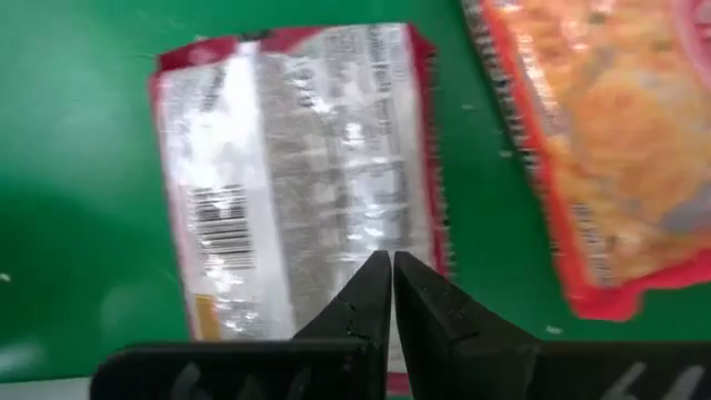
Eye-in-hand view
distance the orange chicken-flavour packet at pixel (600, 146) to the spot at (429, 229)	5.3 cm
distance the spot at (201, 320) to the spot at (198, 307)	0.5 cm
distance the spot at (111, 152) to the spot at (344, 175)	13.2 cm
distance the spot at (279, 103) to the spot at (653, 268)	12.3 cm
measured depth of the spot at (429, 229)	11.4 cm
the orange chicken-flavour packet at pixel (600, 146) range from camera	9.8 cm
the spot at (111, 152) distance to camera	17.4 cm
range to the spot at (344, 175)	11.5 cm
